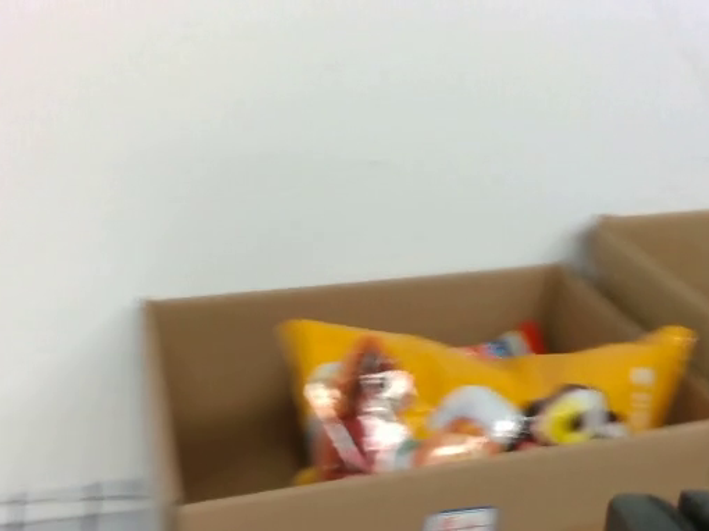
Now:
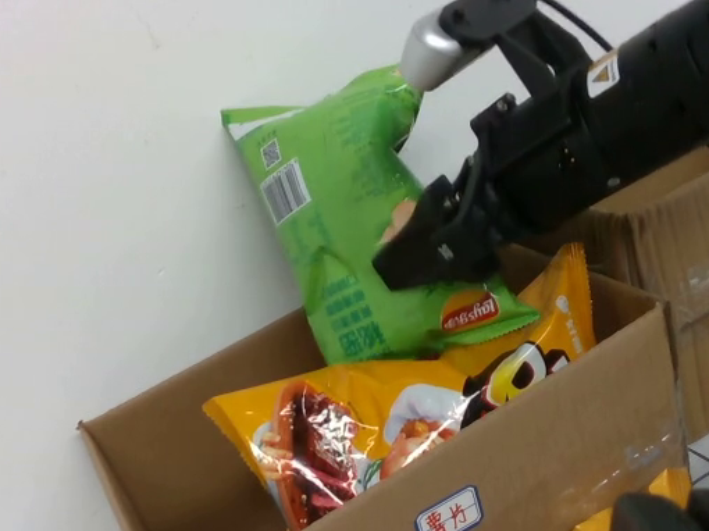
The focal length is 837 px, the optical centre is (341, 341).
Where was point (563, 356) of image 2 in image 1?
[623, 422]
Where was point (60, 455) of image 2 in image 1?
[110, 321]
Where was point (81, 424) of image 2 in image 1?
[147, 300]
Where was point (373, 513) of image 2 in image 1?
[395, 493]
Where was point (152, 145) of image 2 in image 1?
[321, 71]
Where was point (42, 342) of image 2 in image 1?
[141, 210]
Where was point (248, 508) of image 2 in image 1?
[254, 444]
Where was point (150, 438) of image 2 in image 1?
[198, 342]
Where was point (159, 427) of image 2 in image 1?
[210, 335]
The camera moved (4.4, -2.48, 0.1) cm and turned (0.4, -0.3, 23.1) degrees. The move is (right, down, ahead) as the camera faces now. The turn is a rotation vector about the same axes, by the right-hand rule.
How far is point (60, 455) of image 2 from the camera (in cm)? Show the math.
In image 1: (110, 321)
Lens distortion: small
Without the rotation = (110, 321) rotated by (-0.4, 0.3, -23.1) degrees = (126, 418)
Parallax in x = 126 − 60 = 66 px
Pixels from centre = 126 − 341 = -215 px
Depth = (focal length × move right − pixels from centre × move ahead) / parallax = (837 × 4.4 − (-215) × 0.1) / 66 = (3682.8 − (-21.5)) / 66 = 3704.3 / 66 = 56.1 cm
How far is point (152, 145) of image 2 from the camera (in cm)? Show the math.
In image 1: (321, 71)
Lens distortion: small
Without the rotation = (321, 71) rotated by (-0.4, 0.3, -23.1) degrees = (222, 106)
Parallax in x = 222 − 152 = 70 px
Pixels from centre = 222 − 341 = -119 px
Depth = (focal length × move right − pixels from centre × move ahead) / parallax = (837 × 4.4 − (-119) × 0.1) / 70 = (3682.8 − (-11.9)) / 70 = 3694.7 / 70 = 52.8 cm
